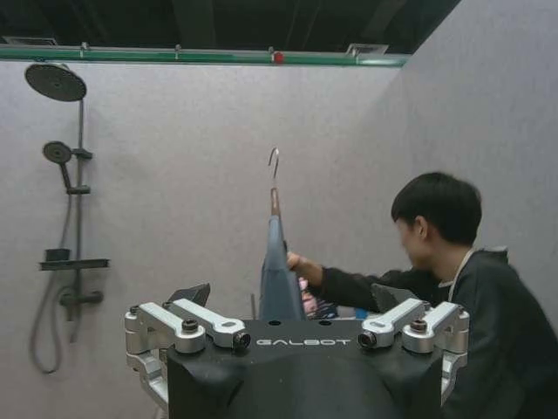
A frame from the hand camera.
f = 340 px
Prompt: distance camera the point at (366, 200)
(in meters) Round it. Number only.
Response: 1.9

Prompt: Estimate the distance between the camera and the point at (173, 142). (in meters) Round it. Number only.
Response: 1.8

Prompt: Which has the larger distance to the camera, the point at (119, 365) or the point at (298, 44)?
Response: point at (298, 44)

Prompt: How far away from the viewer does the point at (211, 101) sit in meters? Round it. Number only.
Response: 1.9

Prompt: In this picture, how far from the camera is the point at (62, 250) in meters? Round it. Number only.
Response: 1.6

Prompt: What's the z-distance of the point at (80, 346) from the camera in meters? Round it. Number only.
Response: 1.6

